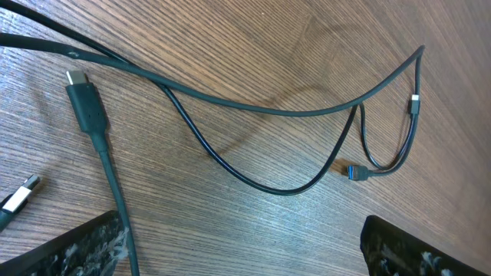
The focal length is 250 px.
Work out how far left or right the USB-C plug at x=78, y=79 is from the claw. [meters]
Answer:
Left: 0.083 m
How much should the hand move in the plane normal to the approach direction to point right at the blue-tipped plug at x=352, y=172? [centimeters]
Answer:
Right: 9.9 cm / down: 5.7 cm
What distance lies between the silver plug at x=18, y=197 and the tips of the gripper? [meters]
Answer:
Around 0.107 m
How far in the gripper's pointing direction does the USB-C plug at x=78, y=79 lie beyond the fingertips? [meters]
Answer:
Around 0.053 m
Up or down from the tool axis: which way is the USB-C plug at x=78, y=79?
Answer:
Up
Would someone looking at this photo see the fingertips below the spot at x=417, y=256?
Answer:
No
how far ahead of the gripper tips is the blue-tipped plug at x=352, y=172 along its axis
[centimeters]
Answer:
Around 12.3 cm
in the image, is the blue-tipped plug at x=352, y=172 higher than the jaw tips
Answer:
Yes
